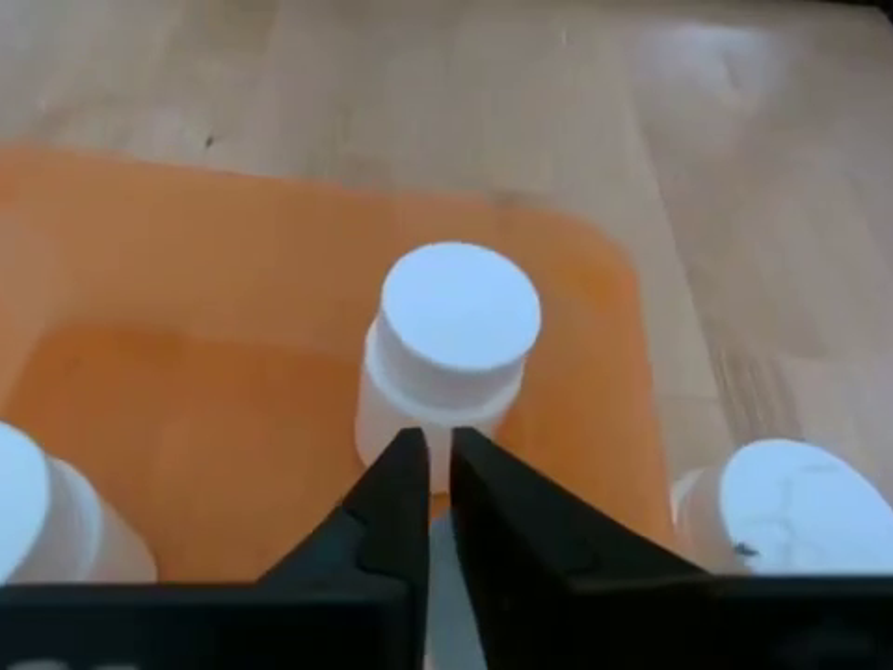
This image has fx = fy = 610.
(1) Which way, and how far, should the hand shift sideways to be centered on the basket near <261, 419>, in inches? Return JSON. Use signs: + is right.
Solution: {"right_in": -2}
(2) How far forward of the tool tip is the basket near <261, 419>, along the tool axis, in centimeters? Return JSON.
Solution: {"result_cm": 7}
